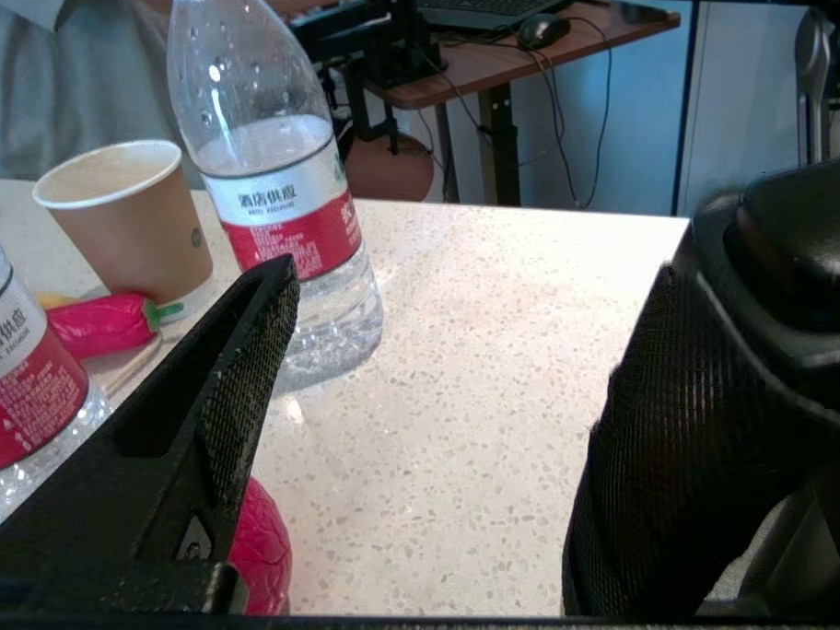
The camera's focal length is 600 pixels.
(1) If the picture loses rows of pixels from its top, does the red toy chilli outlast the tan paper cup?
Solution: Yes.
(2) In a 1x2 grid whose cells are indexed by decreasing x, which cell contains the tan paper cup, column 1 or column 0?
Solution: Column 1.
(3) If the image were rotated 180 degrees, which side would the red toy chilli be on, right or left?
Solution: Right.
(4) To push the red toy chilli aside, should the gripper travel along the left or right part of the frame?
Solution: Left.
